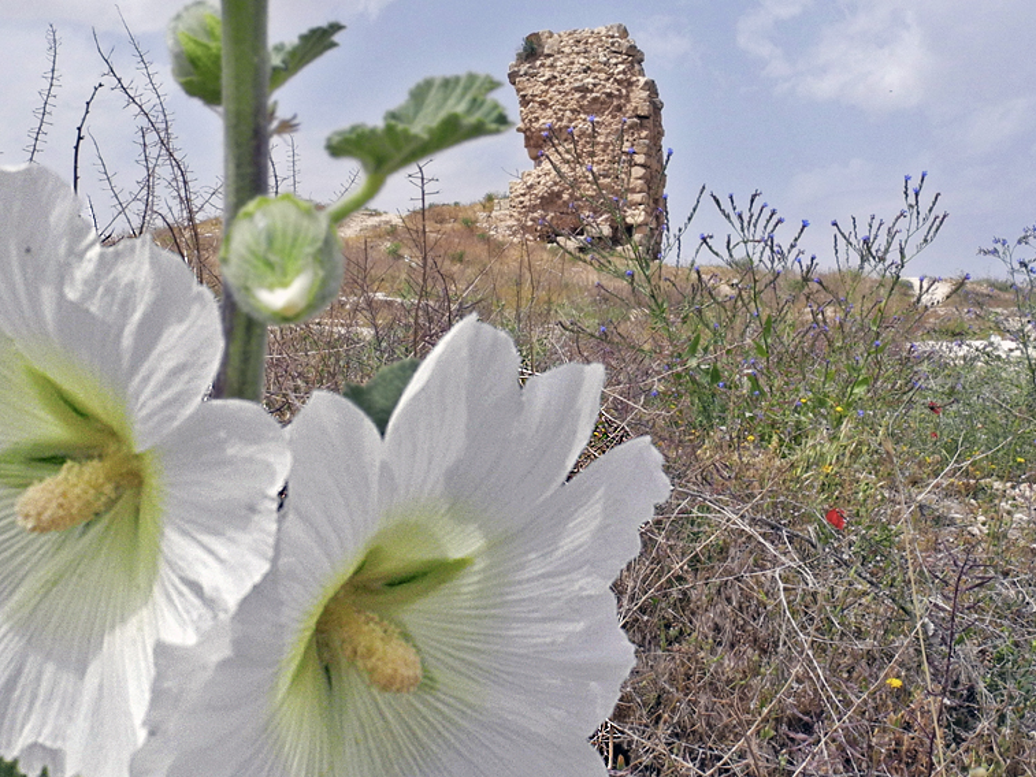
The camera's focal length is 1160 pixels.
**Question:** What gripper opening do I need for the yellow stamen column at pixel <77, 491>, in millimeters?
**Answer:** In reality, the yellow stamen column at pixel <77, 491> is 11mm wide.

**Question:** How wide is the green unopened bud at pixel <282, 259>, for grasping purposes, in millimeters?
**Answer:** A gripper closing on the green unopened bud at pixel <282, 259> needs an opening of about 19mm.

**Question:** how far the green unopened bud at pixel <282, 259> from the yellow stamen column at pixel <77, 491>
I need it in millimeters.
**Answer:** Between the green unopened bud at pixel <282, 259> and the yellow stamen column at pixel <77, 491>, the distance is 62mm.

